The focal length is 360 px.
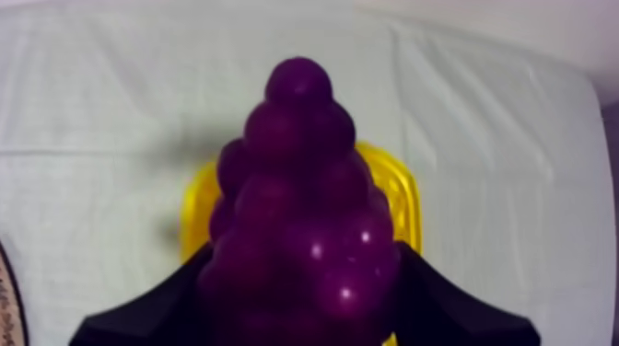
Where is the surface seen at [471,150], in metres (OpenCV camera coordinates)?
(0.185, -0.029, 0.410)

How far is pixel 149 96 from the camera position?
329 mm

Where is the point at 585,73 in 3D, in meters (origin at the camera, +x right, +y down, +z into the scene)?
(0.497, -0.189, 0.516)

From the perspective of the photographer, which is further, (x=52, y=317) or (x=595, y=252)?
(x=595, y=252)

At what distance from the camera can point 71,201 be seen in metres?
0.293

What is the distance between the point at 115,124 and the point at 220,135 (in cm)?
11.2

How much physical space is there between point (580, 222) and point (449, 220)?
0.888 ft

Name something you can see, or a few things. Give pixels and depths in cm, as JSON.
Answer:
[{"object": "yellow basket", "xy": [195, 216], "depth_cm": 22.3}]

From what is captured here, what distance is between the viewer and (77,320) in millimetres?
275

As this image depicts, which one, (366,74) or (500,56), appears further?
(500,56)

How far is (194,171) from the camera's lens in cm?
32.9

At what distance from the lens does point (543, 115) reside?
0.459 meters

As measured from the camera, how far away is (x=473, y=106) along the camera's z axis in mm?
422

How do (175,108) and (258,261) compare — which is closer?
(258,261)

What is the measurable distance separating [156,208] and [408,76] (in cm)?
31.2

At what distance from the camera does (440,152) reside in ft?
1.307

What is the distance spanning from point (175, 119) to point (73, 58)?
150 mm

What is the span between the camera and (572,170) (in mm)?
460
